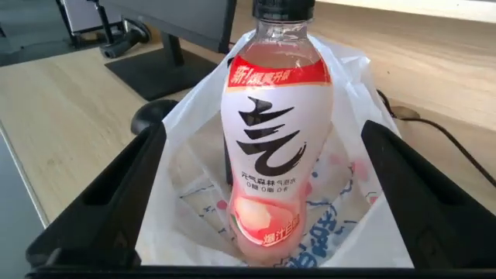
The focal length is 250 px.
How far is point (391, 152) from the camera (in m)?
0.10
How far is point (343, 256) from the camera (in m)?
0.19
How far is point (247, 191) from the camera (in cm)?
17.1
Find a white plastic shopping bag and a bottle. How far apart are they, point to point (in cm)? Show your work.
White plastic shopping bag: at (187, 235), depth ≈ 22.6 cm
Bottle: at (276, 105), depth ≈ 12.2 cm
Offset in the image plane ≈ 12.3 cm
Depth offset = 22.6 − 12.2 = 10.4 cm
Total distance = √(offset in the image plane² + depth offset²) = √(12.3² + 10.4²) = 16.1 cm
